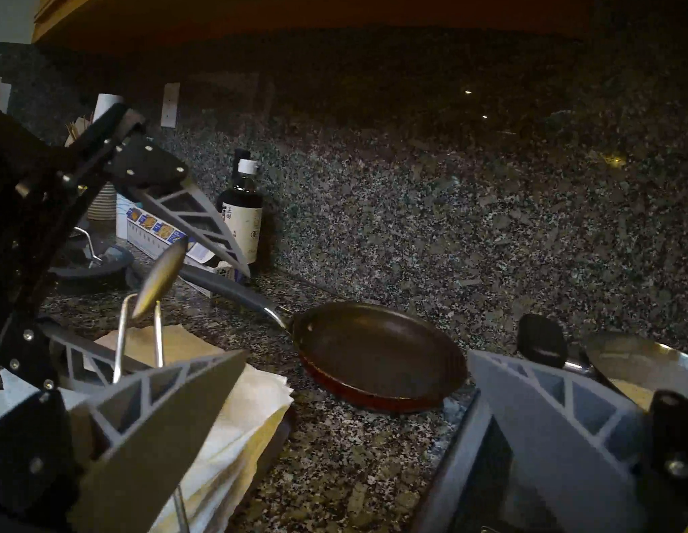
How far does pixel (249, 126) lie from the point of view of this shot? Round it.
Answer: Maybe 65cm.
Give the 3D distance separating pixel (468, 417) and pixel (172, 64). Round it.
Answer: Approximately 100cm.
How far apart are pixel (518, 7) and pixel (495, 151) in real space, point to point? Round it.
Answer: It's about 18cm.
What's the distance to pixel (525, 457) from the camera position? Round it.
Answer: Close to 8cm.
Quick one: depth of pixel (468, 417)? Round it.
Answer: Looks like 34cm.
For this image, determine the depth of pixel (518, 7). Round it.
Answer: About 33cm from the camera.
How far does pixel (652, 199) lie from the point of view of this shot? Round it.
Answer: That's 33cm.
Roughly how far is pixel (525, 457) from pixel (249, 126) in the actual scene? Round it.
Answer: Just about 71cm.
